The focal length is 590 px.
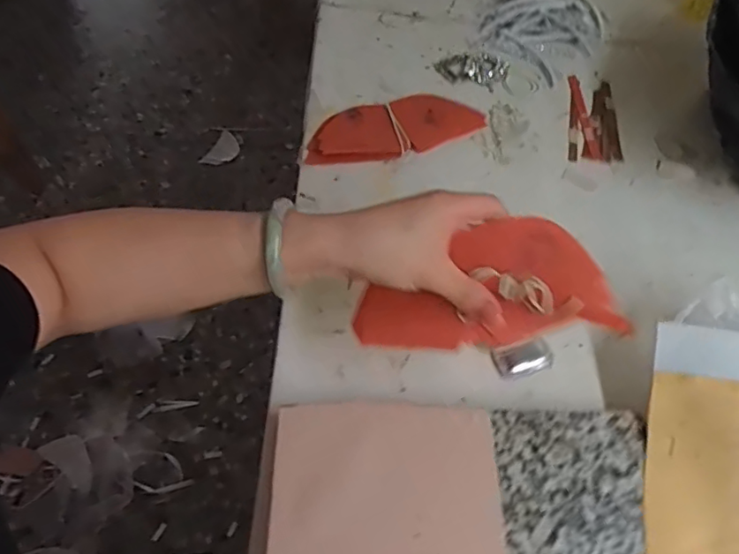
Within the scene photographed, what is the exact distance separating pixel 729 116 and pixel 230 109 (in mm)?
1352

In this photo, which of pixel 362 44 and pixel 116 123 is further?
pixel 116 123

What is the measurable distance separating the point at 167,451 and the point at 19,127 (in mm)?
942

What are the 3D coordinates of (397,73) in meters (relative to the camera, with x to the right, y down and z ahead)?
(0.034, -0.242, 0.697)

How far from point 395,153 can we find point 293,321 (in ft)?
0.726

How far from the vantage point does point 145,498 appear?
108.1cm

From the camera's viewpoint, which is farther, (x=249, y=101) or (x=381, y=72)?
(x=249, y=101)

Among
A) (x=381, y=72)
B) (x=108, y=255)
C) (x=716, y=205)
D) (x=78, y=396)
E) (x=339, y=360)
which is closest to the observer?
(x=108, y=255)

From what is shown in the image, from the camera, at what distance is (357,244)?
38.7 centimetres

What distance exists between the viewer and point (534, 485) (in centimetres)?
41.7

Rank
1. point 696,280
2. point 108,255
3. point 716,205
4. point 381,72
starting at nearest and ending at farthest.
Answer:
point 108,255, point 696,280, point 716,205, point 381,72

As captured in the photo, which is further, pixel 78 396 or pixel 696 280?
pixel 78 396

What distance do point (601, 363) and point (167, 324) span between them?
39.15 inches

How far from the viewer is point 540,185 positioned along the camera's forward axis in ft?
1.976

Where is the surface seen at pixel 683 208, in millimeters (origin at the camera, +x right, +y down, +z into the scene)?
(323, -70, 600)

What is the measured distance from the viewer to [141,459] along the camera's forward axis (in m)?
1.118

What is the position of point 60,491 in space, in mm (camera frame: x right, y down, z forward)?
(-565, 393, 1078)

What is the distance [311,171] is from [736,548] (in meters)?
0.475

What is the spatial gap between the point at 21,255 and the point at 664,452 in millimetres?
460

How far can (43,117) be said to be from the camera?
5.058ft

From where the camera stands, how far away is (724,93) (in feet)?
1.828

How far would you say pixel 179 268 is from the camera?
38.2 centimetres

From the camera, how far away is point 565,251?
1.293ft
